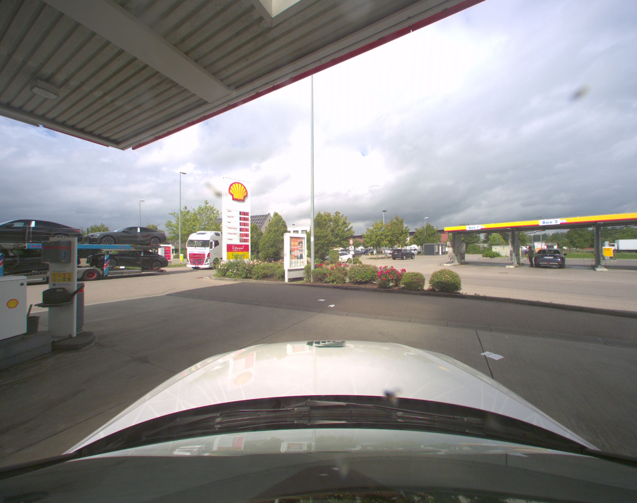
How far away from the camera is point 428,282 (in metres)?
8.75

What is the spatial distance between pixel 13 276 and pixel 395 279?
9597 mm

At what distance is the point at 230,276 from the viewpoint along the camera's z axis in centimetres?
1477

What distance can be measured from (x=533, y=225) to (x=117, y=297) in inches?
1128

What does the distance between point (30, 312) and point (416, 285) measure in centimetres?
930

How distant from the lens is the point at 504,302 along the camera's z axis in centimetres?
687

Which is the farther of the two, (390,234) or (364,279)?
(390,234)

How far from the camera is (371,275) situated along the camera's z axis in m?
10.3

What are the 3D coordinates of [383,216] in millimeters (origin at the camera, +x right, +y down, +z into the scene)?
(10580, -5744, 41528)

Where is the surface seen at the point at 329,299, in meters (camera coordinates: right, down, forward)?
(0.22, 1.61, 7.86)

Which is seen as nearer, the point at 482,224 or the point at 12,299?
the point at 12,299

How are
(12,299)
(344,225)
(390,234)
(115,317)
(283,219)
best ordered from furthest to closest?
(390,234)
(283,219)
(344,225)
(115,317)
(12,299)

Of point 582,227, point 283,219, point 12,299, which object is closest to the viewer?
point 12,299

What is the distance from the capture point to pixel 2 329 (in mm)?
3195

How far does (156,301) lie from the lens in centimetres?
820

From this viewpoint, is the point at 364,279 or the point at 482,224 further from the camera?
the point at 482,224

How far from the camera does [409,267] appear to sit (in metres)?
22.0

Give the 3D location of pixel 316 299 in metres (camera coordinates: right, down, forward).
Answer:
(-0.22, 1.61, 7.85)

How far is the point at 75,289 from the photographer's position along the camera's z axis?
423 centimetres

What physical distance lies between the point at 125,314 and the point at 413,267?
2004cm

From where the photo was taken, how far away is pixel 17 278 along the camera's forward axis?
3371 millimetres

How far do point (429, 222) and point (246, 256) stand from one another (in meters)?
47.5

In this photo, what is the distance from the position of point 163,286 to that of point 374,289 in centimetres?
1072
